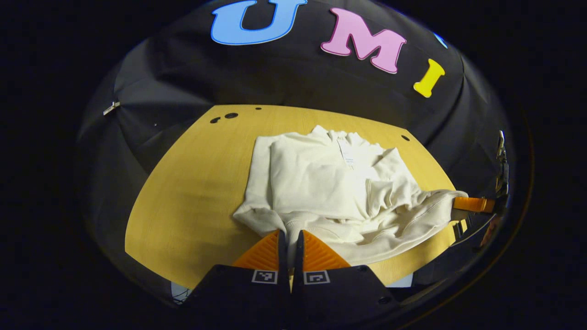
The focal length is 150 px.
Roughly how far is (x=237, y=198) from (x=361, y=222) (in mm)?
240

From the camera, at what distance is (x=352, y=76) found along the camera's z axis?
43.7 centimetres

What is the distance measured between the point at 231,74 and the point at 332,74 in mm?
391

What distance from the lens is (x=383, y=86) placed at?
451 millimetres

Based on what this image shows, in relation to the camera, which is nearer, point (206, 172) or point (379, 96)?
point (206, 172)

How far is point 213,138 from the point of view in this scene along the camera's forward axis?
410 mm

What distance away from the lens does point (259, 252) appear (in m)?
0.088

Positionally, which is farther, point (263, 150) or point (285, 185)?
point (263, 150)

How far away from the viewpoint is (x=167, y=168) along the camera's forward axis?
293 mm

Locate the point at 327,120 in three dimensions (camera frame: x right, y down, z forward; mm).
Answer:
(143, -227, 569)

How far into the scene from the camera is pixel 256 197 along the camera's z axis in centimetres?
26.3

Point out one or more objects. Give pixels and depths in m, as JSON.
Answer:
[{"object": "white tag", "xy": [346, 153], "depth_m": 0.412}, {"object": "light-wood tabletop", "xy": [192, 183], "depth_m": 0.276}, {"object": "cream-white long-sleeved sweatshirt", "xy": [335, 183], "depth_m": 0.277}]

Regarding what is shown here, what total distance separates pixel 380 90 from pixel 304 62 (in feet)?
1.172

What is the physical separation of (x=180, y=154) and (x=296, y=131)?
38.3cm

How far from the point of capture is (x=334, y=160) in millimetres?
383

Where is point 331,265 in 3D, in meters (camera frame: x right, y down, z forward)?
(0.025, 0.071, 0.073)

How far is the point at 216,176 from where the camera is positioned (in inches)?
11.80

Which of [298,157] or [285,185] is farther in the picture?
[298,157]
